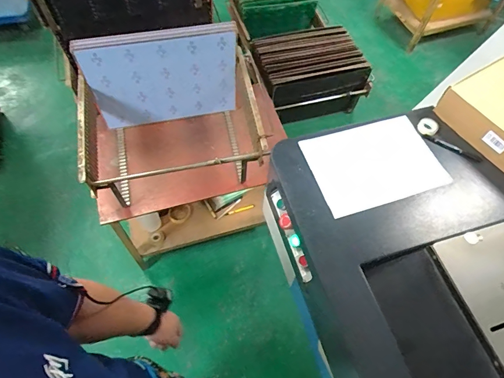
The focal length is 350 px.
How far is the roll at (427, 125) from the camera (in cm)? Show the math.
Opposite edges: (416, 126), (439, 127)
Real size ≈ 5.6 cm
Size in the image = sqrt((439 - 416)^2 + (127 - 126)^2) = 23 px
Distance = focal length * real size / size in the image = 350 * 5.6 / 23 = 85.2 cm
